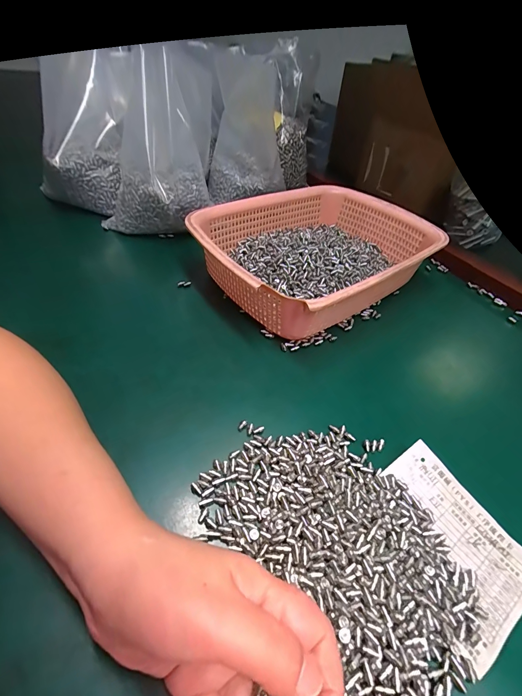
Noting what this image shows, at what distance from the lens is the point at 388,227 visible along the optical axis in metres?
0.48

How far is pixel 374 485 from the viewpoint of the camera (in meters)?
0.25

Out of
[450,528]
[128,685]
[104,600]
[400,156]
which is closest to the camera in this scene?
[104,600]

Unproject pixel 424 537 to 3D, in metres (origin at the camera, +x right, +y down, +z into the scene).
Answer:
(0.114, 0.132, 0.229)

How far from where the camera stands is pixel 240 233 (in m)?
0.45

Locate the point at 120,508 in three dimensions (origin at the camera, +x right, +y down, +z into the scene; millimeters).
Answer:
(-72, 83, 169)

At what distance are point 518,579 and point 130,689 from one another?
0.797ft

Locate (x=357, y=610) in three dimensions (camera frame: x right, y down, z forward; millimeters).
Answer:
(56, 151, 190)

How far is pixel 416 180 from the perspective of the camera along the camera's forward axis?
542 mm

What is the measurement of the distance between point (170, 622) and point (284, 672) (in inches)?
1.90

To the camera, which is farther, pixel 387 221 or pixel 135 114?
pixel 387 221

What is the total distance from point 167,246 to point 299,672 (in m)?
0.50

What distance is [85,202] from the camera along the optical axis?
509 mm

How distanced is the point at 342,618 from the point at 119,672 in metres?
0.12

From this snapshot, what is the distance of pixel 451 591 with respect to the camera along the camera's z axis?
0.667 feet

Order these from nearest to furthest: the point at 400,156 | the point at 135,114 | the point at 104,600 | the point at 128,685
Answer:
the point at 104,600 → the point at 128,685 → the point at 135,114 → the point at 400,156

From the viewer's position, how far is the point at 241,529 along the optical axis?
0.22 m

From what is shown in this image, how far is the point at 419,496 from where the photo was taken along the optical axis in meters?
0.25

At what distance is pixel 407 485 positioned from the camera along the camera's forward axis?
25.2 cm

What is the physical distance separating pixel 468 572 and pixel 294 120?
637 mm

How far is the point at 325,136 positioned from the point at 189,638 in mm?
846

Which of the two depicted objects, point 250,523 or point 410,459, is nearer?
point 250,523
